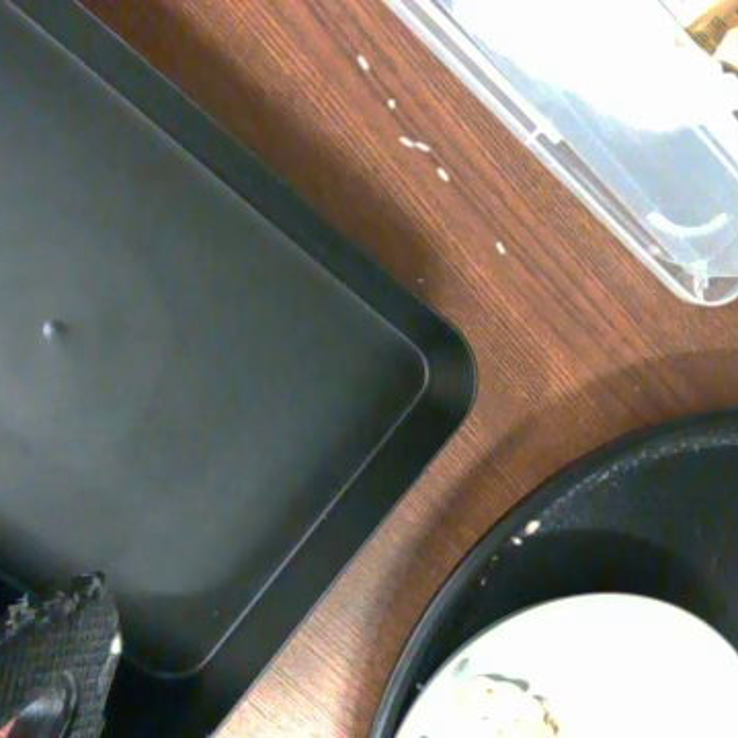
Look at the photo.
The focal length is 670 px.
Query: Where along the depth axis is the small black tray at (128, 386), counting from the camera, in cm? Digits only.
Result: 25.3
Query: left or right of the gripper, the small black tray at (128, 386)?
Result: left
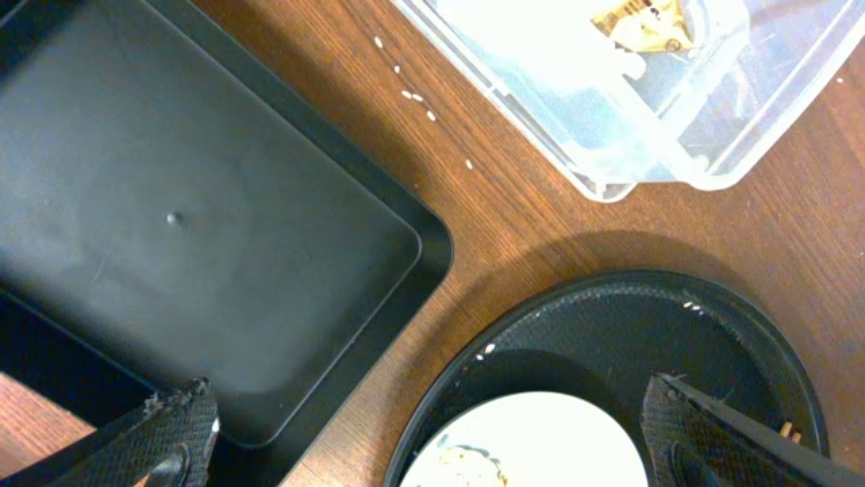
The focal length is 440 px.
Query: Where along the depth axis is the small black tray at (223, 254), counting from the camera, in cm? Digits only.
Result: 25.3
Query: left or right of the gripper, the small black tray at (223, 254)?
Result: left
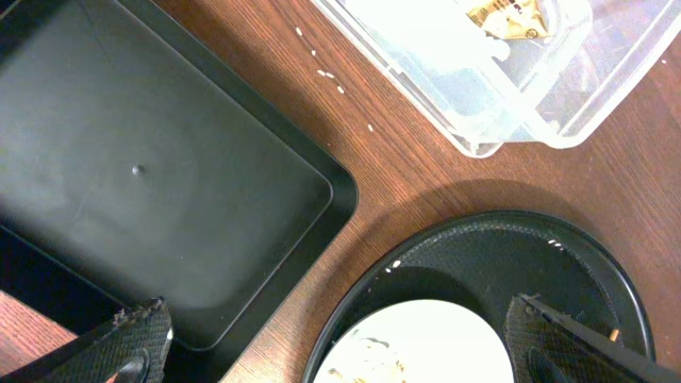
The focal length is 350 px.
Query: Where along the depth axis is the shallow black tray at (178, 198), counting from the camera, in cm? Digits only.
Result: 25.3
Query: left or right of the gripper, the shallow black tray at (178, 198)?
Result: left
